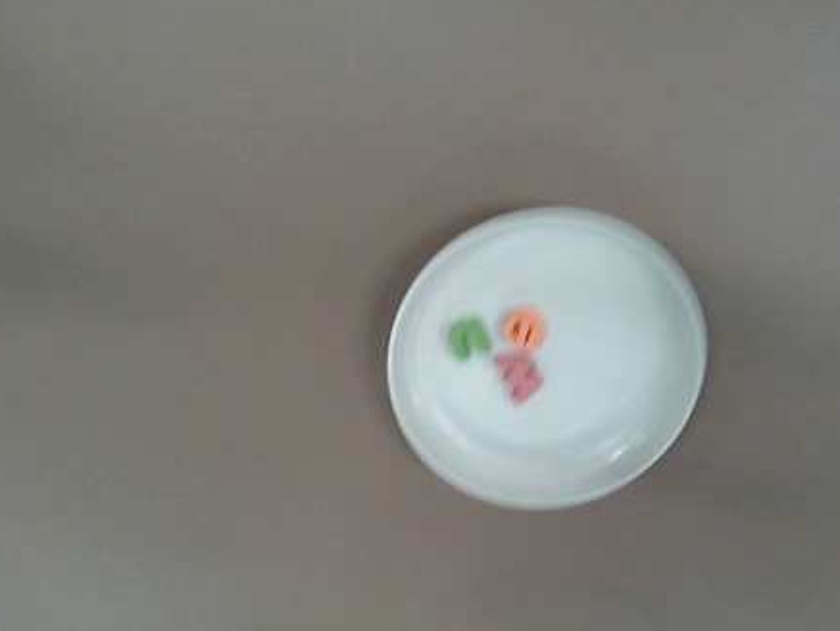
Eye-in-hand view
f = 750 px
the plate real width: 0.198m
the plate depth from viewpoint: 0.487m
